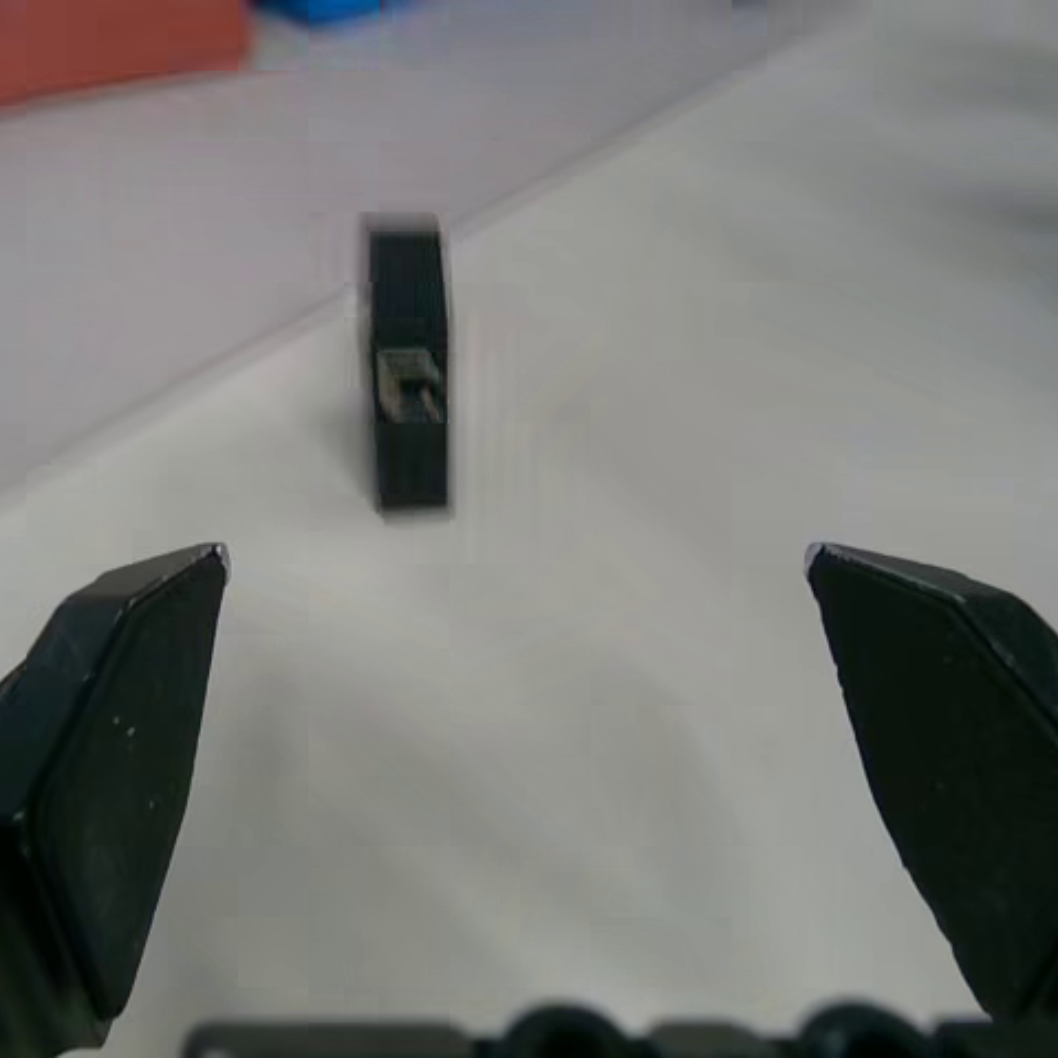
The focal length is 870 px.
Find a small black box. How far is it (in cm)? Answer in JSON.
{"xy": [408, 307], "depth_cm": 18.2}
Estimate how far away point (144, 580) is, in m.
0.083
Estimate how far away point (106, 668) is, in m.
0.069
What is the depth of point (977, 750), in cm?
7.2
